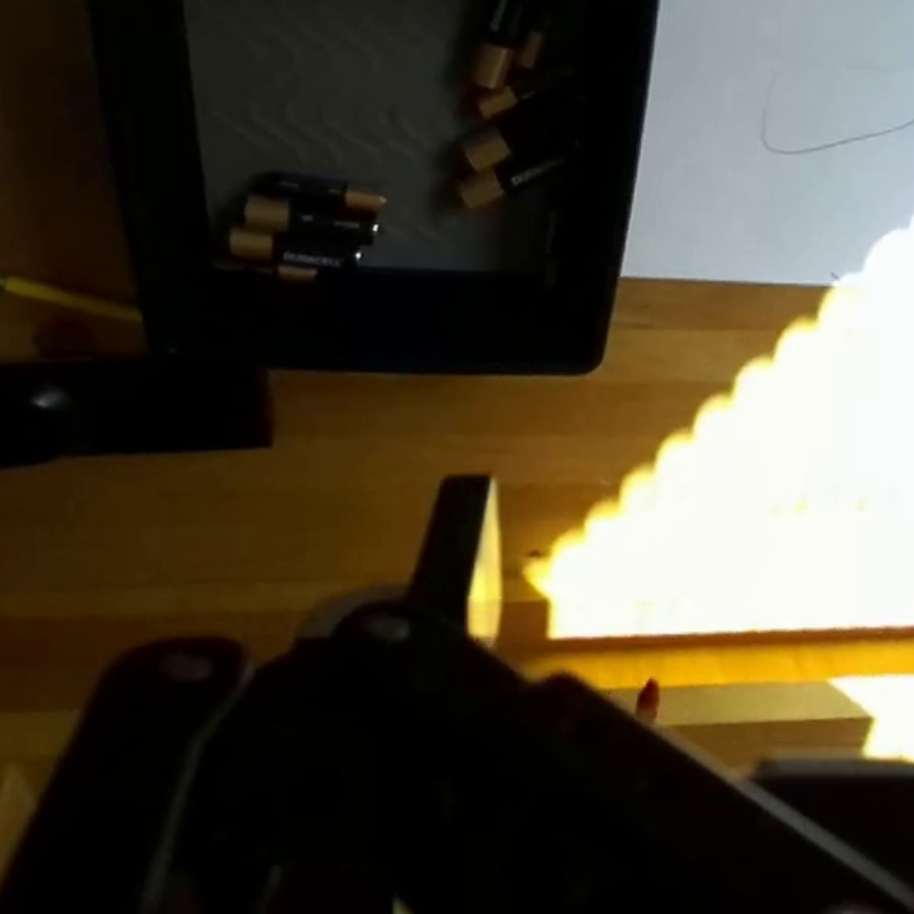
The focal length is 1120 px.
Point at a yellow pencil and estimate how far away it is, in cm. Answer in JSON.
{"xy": [46, 293], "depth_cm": 44.3}
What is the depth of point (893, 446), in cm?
55.1
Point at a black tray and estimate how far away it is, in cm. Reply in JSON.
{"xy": [325, 45], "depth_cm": 38.9}
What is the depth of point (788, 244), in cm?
47.0
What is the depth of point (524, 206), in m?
0.44
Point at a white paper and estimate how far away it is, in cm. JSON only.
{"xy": [708, 119], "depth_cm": 43.0}
